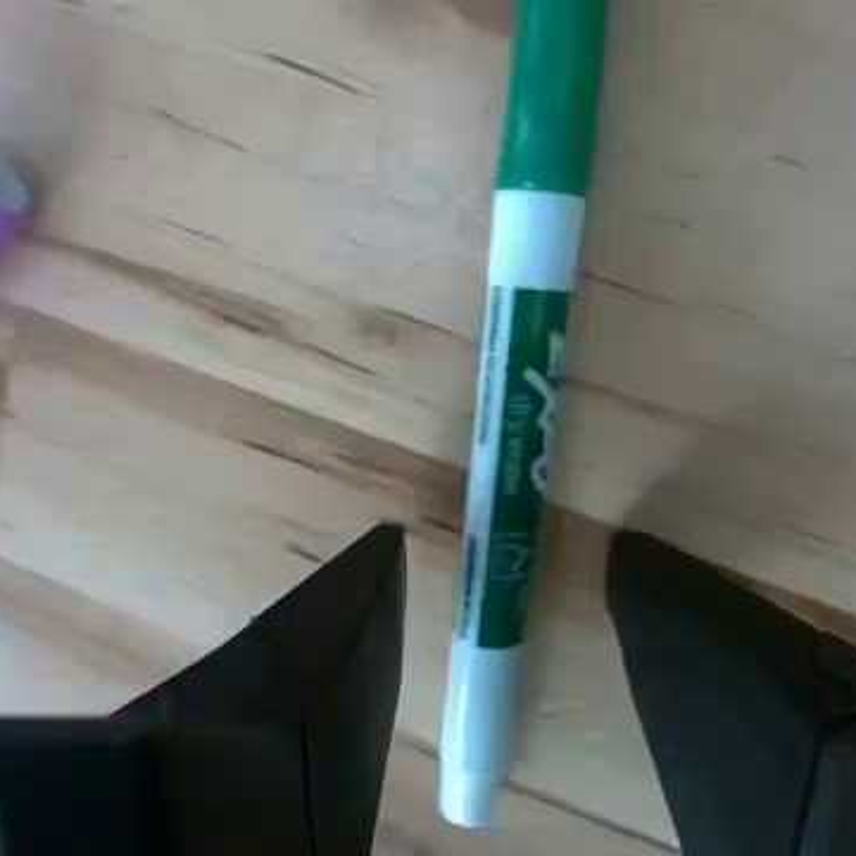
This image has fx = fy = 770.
You point straight at the green-and-white marker after moving 0.1 inches left and 1.0 inches up.
